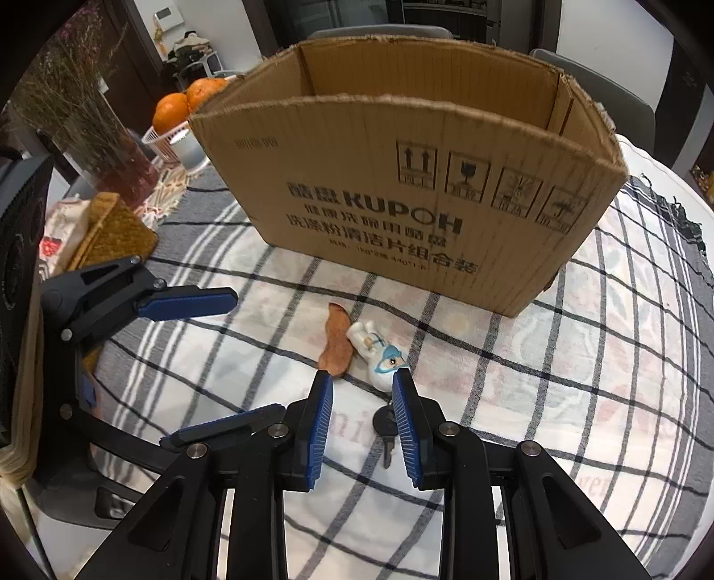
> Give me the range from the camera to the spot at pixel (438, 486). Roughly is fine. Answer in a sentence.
In camera coordinates, the spot at pixel (438, 486) has a depth of 0.07 m.
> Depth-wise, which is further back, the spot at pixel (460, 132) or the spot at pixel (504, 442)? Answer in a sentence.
In terms of distance to the camera, between the spot at pixel (460, 132) and the spot at pixel (504, 442) the larger belongs to the spot at pixel (504, 442).
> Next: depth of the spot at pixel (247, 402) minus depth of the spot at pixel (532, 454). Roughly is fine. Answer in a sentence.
The camera's distance to the spot at pixel (247, 402) is greater than its distance to the spot at pixel (532, 454) by 0.13 m.
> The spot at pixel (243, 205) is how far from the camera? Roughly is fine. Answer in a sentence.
In camera coordinates, the spot at pixel (243, 205) has a depth of 0.19 m.
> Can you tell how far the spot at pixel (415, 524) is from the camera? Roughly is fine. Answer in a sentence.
The distance from the camera to the spot at pixel (415, 524) is 0.14 m.
